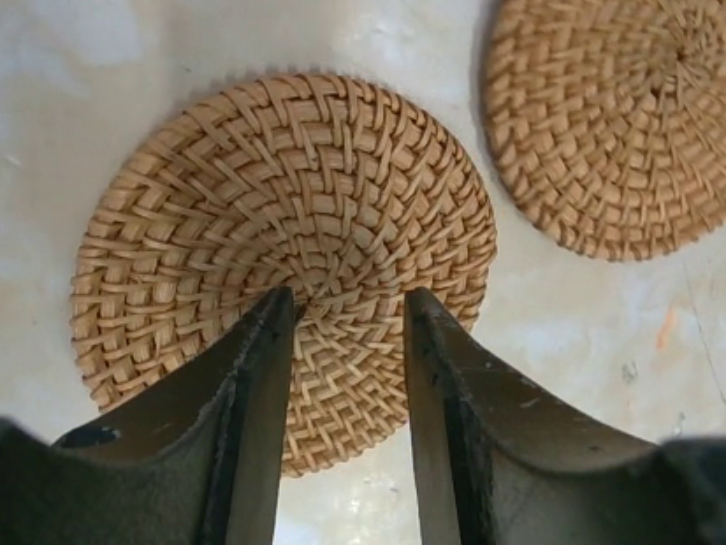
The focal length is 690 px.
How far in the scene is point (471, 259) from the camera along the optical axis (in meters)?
0.169

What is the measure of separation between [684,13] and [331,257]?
4.17 inches

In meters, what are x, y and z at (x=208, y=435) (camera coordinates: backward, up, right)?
(-0.076, -0.018, -0.017)

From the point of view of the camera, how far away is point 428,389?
10.2 centimetres

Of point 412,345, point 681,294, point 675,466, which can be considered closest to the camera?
point 675,466

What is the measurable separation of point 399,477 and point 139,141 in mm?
119

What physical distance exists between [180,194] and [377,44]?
5.2cm

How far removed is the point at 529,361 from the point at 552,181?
0.056m

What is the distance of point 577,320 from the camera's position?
20.0 centimetres

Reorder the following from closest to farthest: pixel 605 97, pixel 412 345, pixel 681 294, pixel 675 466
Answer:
1. pixel 675 466
2. pixel 412 345
3. pixel 605 97
4. pixel 681 294

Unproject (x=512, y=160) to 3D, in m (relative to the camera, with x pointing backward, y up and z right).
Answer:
(-0.163, 0.027, 0.035)

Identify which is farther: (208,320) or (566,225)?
(566,225)

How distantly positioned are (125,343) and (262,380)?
0.180 ft

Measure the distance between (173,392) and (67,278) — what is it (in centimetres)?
6.3

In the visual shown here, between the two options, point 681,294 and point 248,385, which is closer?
point 248,385

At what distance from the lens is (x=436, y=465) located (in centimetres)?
9.1

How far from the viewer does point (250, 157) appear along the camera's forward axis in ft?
0.457

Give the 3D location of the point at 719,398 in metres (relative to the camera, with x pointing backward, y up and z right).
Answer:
(-0.242, -0.043, 0.122)

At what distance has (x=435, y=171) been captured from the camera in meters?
0.156

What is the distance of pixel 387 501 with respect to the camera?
20.1cm

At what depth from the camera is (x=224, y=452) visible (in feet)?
0.253

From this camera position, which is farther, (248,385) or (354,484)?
(354,484)

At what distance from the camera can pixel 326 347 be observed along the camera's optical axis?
164 millimetres
